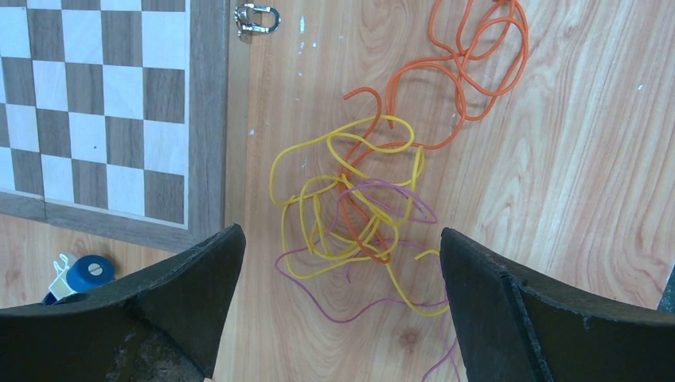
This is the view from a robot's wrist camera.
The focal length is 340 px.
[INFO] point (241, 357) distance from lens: 0.25 m
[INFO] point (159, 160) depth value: 0.21 m
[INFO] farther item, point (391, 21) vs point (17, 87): point (17, 87)
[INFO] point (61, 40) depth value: 0.21 m
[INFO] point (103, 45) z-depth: 0.21 m
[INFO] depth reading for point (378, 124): 0.19 m
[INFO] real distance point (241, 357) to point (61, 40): 0.24 m
